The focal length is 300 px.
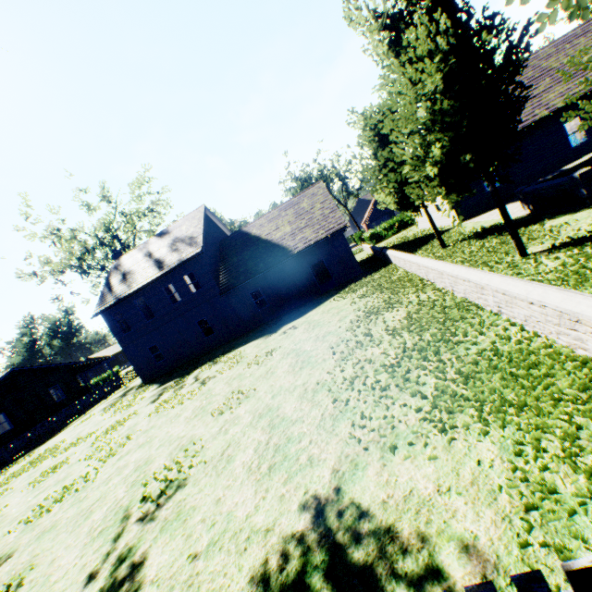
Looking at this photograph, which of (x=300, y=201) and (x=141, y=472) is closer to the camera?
(x=141, y=472)

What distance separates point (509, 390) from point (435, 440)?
118cm

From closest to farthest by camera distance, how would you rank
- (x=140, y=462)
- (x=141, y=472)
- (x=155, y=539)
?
(x=155, y=539) → (x=141, y=472) → (x=140, y=462)

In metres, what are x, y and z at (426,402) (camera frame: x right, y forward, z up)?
(2.01, 4.54, -1.64)

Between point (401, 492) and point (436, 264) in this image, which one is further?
point (436, 264)

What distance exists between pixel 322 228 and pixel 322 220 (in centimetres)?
82

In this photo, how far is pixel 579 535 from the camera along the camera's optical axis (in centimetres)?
227

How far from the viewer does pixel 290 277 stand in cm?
2144

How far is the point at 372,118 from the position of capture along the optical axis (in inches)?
509

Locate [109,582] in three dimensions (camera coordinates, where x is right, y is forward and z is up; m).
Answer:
(-2.78, 4.42, -4.28)

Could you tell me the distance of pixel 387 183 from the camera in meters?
13.7

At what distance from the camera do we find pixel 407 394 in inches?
198

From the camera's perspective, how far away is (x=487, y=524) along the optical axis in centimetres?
264

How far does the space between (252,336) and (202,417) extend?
10057mm

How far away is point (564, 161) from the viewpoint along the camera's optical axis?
58.0ft

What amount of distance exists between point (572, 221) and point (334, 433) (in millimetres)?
9701

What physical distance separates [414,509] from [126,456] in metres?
9.72

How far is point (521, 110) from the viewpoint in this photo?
269 inches

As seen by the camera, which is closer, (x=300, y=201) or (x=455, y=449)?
(x=455, y=449)

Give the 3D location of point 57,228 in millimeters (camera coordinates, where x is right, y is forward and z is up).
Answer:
(-27535, 34219, 7860)

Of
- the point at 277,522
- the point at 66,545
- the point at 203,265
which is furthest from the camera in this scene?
the point at 203,265

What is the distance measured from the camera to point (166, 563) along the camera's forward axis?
4.19 metres

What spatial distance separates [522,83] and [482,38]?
184cm
